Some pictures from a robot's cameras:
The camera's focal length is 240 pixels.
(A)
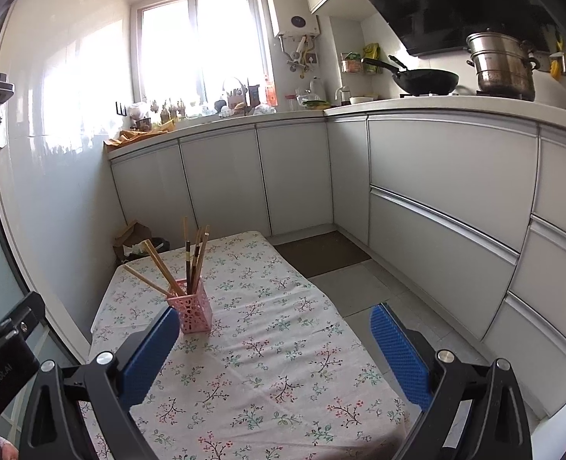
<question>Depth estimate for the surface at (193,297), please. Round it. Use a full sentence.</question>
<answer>As far as I can tell, the surface at (193,297) is 17 inches from the camera.</answer>
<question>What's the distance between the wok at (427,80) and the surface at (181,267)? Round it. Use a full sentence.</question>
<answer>The wok at (427,80) and the surface at (181,267) are 46 inches apart.</answer>
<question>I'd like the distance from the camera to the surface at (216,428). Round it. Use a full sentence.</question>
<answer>The surface at (216,428) has a depth from the camera of 10 inches.</answer>
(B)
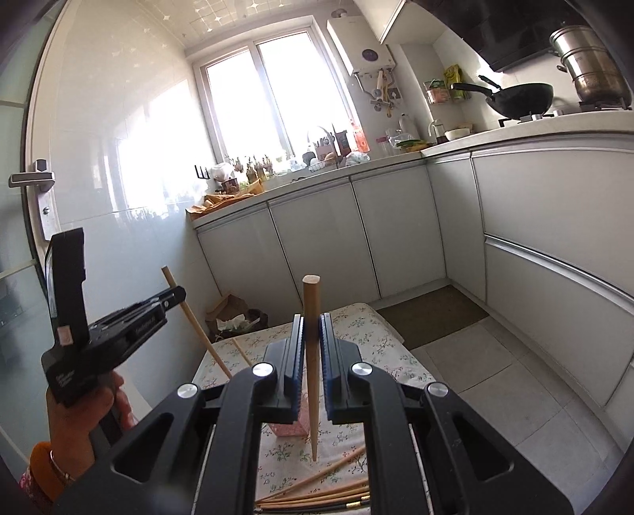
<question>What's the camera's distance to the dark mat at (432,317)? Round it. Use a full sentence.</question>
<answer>The dark mat at (432,317) is at a depth of 42 inches.</answer>
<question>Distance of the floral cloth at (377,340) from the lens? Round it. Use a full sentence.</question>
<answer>The floral cloth at (377,340) has a depth from the camera of 24 inches.</answer>
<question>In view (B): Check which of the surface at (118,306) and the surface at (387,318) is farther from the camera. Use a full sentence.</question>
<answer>Ranking the surface at (118,306) and the surface at (387,318) by depth, the farther comes out as the surface at (387,318).</answer>
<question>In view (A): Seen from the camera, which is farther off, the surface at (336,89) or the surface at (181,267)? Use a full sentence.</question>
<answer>Of the pair the surface at (336,89) and the surface at (181,267), the one farther out is the surface at (336,89).</answer>
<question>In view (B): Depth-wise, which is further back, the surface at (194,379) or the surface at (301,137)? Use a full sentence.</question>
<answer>Of the surface at (194,379) and the surface at (301,137), the more distant from the viewpoint is the surface at (301,137).</answer>
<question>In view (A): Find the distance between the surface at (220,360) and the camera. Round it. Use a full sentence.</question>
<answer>The range from the camera to the surface at (220,360) is 15 inches.</answer>
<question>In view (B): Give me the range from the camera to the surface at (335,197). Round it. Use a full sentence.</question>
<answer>From where the picture was taken, the surface at (335,197) is about 43 inches away.</answer>
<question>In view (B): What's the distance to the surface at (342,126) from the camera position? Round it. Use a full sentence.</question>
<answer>The surface at (342,126) lies at roughly 62 inches from the camera.</answer>
